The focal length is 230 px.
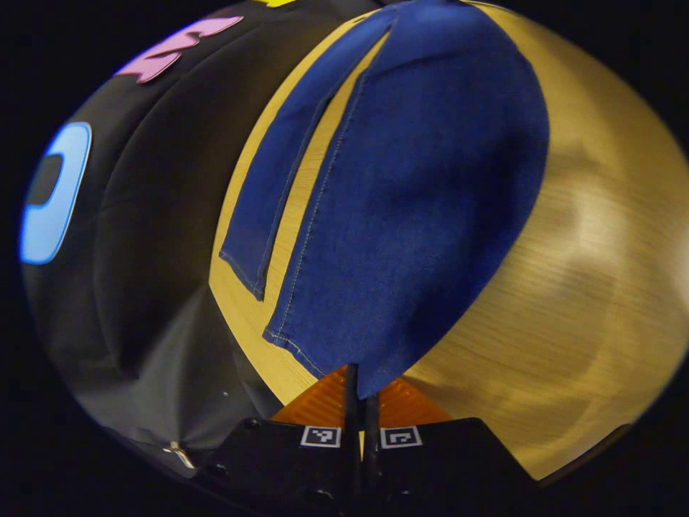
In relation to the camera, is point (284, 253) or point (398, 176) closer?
point (398, 176)

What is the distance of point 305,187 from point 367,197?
96 millimetres

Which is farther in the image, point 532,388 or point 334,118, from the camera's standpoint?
point 334,118

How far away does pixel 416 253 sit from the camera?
4.98 inches

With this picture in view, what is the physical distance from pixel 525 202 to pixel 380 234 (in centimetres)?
9.2

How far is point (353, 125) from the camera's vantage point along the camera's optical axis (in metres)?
0.185

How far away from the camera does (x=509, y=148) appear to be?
0.087 meters

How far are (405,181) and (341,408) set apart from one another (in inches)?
5.88

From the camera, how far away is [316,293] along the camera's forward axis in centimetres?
18.6

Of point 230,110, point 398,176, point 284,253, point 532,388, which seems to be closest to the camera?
point 532,388

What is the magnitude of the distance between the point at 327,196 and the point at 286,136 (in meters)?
0.170

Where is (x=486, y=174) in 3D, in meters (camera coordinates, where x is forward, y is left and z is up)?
(0.098, -0.075, 0.052)

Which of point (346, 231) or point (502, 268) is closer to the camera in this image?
point (502, 268)

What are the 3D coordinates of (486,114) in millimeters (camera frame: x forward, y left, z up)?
(93, -84, 101)

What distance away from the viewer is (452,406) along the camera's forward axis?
0.097m

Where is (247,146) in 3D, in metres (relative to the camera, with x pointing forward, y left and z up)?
(0.434, 0.227, 0.287)

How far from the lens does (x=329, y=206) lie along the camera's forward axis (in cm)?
19.0

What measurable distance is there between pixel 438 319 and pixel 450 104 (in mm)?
161

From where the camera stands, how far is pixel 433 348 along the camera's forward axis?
11.4 centimetres

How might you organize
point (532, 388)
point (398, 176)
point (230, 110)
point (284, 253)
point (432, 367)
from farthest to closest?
point (230, 110) → point (284, 253) → point (398, 176) → point (432, 367) → point (532, 388)

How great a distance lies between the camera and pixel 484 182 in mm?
100

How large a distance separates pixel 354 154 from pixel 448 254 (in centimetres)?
12.7

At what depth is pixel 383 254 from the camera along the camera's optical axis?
144 millimetres
